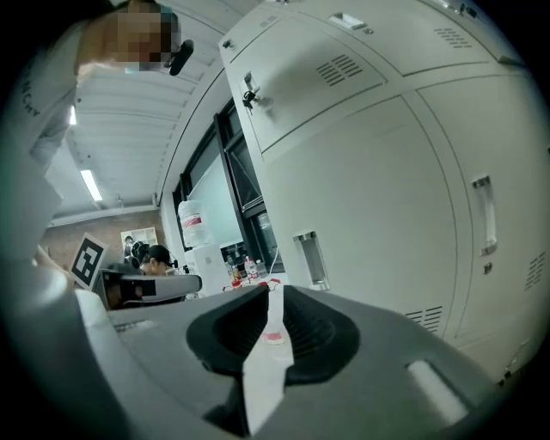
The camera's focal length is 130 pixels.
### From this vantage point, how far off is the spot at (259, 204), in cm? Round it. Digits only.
125

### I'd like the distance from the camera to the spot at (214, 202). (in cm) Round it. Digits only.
189

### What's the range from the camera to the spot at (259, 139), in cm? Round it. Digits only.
25

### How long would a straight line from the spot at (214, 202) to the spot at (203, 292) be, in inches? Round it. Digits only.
51

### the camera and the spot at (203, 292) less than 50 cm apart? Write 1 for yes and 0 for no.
0

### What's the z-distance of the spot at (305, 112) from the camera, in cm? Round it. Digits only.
19

